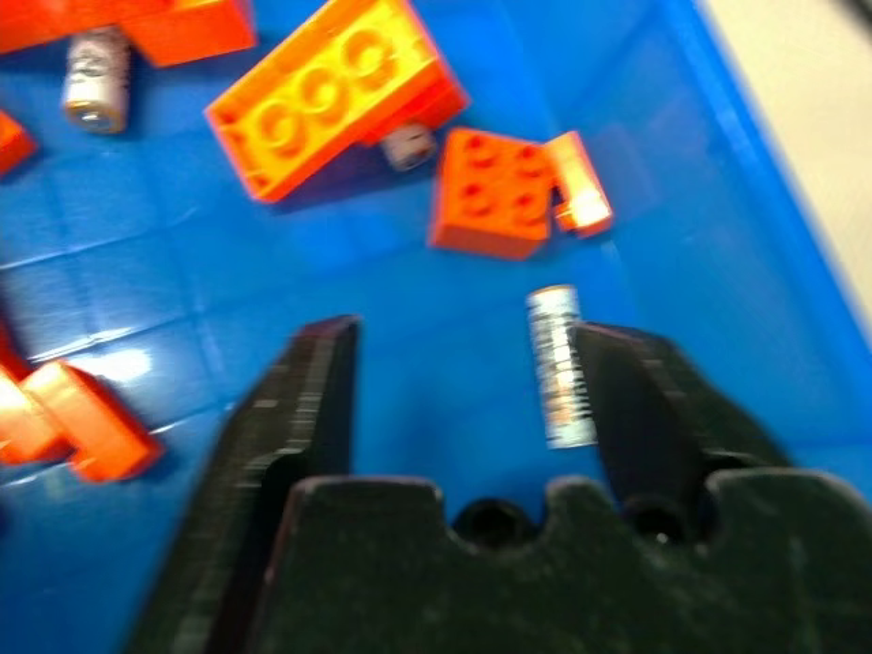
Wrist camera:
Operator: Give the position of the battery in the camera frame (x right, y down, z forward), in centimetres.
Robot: (3.6, -0.6, 15.8)
